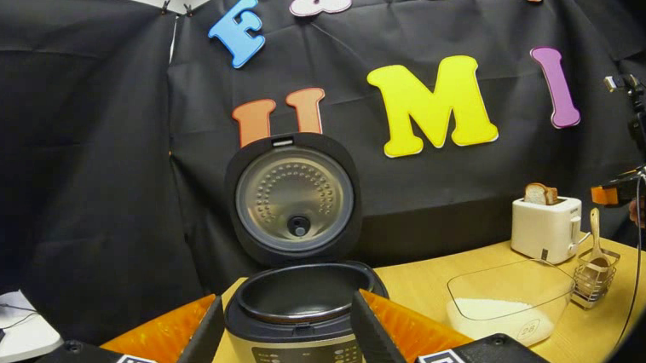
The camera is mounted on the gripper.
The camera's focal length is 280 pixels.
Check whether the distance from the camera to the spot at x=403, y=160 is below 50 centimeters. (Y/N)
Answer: N.
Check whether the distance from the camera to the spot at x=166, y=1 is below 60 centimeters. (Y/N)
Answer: N.
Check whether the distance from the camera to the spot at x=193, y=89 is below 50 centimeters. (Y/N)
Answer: N.
